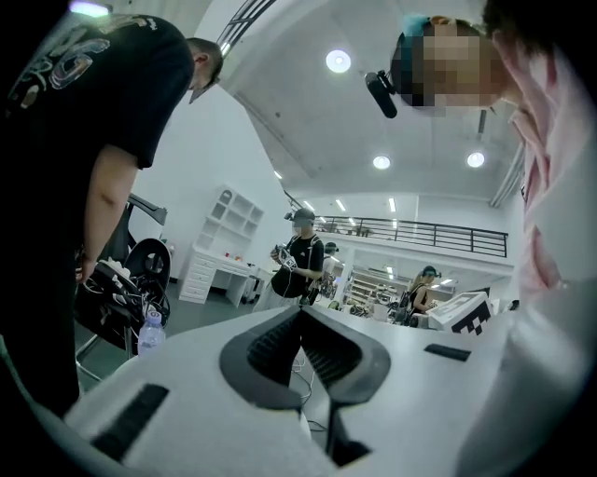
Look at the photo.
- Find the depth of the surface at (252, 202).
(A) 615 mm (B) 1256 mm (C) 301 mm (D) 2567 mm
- D
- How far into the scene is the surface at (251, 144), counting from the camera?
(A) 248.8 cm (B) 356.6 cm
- A
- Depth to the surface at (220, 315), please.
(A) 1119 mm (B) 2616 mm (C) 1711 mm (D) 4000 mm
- C
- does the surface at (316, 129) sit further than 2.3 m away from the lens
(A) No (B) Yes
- B
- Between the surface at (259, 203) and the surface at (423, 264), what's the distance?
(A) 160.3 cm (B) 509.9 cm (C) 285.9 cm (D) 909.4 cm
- B
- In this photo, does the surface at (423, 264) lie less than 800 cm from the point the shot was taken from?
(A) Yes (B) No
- A
